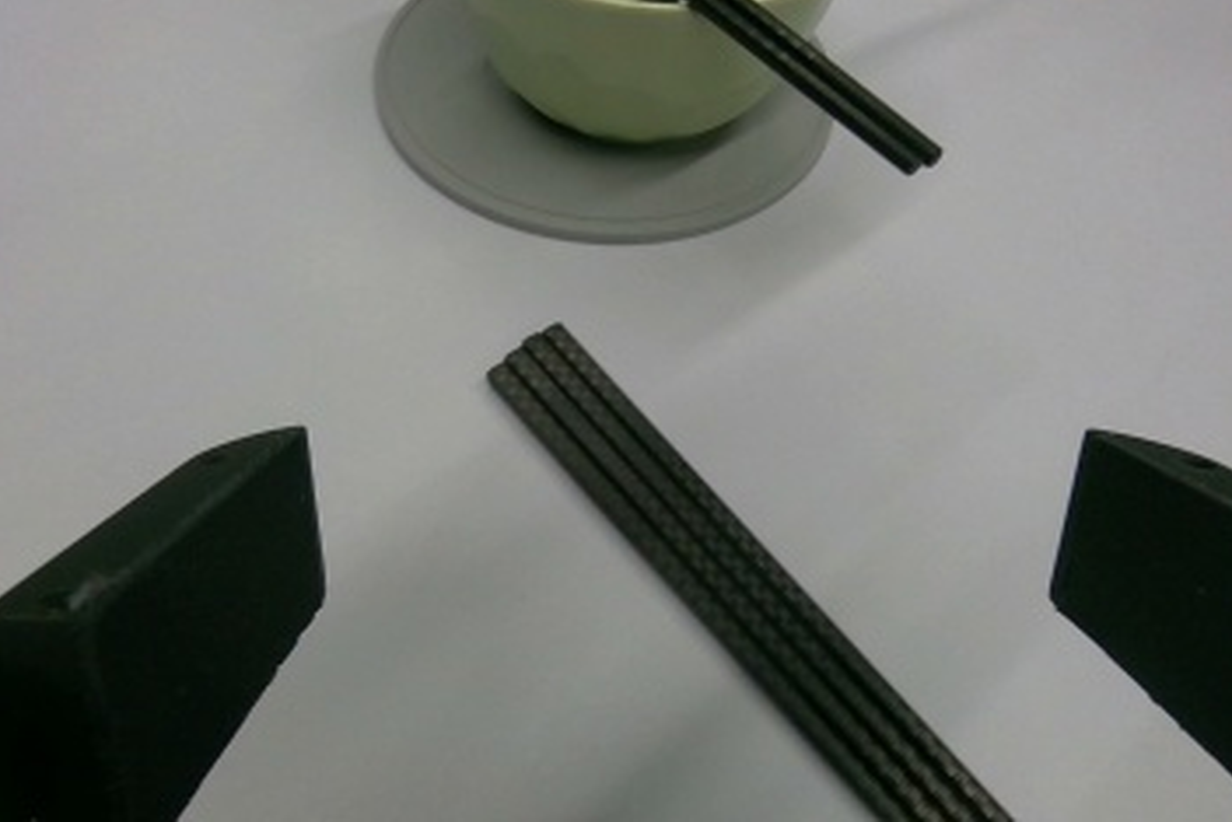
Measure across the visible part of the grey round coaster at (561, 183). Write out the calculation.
Actual span ≈ 14.2 cm
Opposite edges: (376, 73), (777, 197)
Apparent span = √((777 − 376)² + (197 − 73)²) = 420 px
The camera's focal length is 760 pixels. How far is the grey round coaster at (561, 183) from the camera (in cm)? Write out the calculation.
Depth = focal length × actual span / apparent span = 760 × 14.2 / 420 = 25.7 cm
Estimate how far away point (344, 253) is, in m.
0.221
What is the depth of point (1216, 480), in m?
0.074
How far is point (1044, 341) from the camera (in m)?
0.222
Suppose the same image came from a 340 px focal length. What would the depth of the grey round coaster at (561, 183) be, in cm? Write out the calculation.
Depth = focal length × actual span / apparent span = 340 × 14.2 / 420 = 11.5 cm
